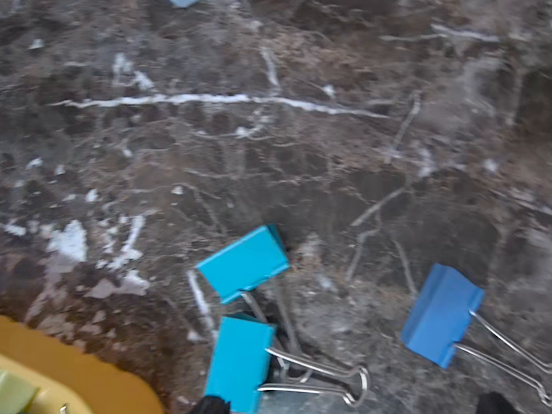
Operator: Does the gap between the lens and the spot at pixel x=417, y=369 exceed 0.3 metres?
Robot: No
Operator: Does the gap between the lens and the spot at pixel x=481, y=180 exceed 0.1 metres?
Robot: Yes
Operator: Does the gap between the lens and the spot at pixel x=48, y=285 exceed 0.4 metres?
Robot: No
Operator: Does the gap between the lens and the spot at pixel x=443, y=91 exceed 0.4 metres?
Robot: No
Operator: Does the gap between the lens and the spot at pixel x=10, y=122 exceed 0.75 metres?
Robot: No
